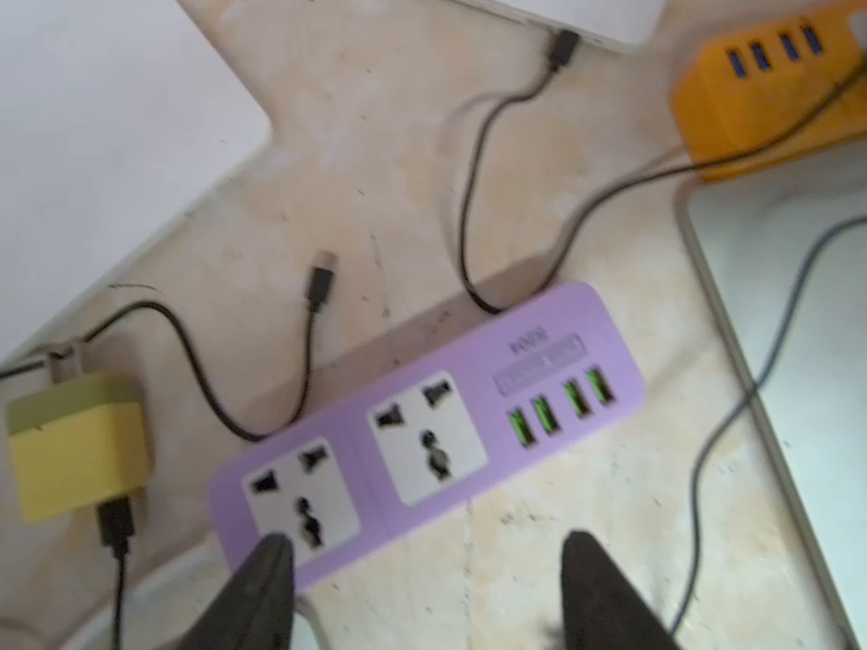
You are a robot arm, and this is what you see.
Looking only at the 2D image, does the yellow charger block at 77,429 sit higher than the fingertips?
yes
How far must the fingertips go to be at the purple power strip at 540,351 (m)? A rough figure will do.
0.10 metres
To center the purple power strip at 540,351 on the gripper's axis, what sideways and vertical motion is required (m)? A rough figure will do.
0.04 metres right, 0.02 metres down
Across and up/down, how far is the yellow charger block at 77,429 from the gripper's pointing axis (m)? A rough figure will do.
0.13 metres left, 0.05 metres down
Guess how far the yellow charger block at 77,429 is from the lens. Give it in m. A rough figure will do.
0.20 metres
